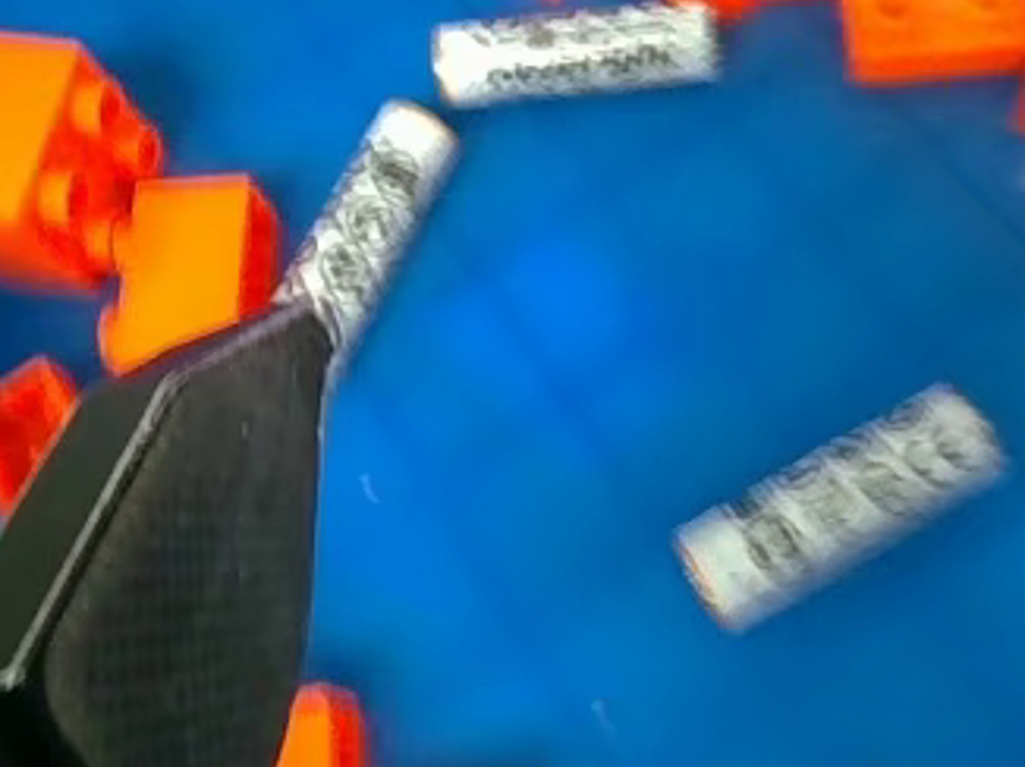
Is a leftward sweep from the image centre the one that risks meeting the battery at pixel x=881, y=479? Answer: no
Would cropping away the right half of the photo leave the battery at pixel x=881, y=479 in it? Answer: no
